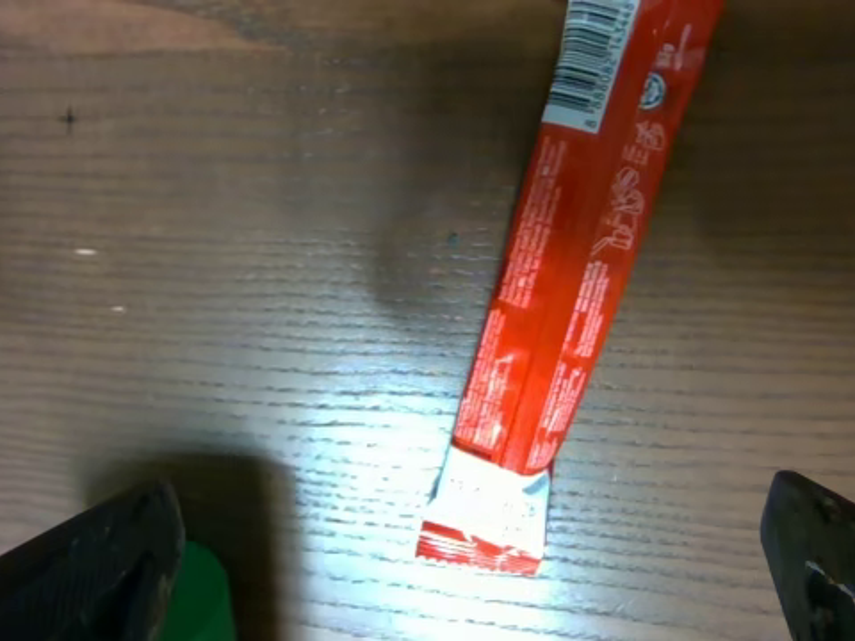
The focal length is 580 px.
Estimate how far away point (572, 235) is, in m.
0.14
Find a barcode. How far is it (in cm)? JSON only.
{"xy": [592, 52], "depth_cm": 12.9}
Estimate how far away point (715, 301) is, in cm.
14.5
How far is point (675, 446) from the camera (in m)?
0.15
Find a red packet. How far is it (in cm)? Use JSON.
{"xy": [635, 41], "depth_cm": 12.7}
